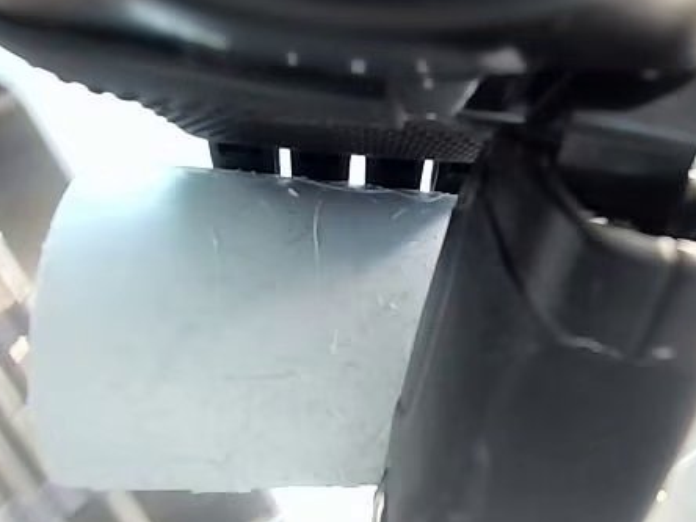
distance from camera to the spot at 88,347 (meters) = 0.08
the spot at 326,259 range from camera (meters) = 0.09
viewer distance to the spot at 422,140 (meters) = 0.08
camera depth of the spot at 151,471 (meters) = 0.09
